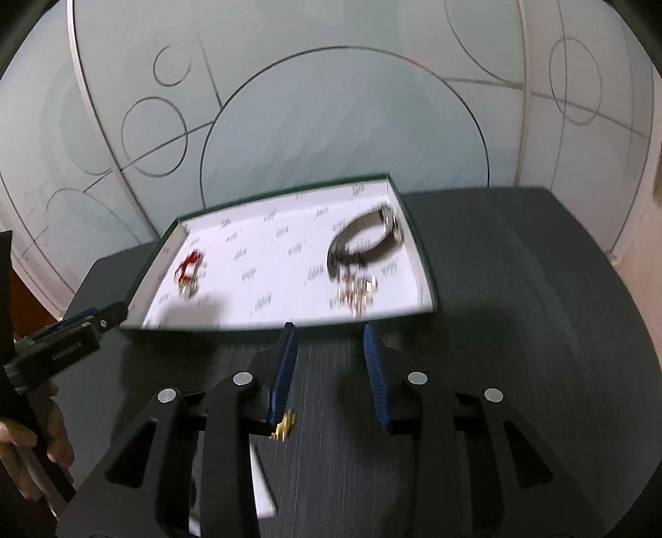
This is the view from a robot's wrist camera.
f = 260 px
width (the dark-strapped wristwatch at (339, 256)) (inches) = 3.1
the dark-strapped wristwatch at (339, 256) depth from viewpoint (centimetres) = 24.0
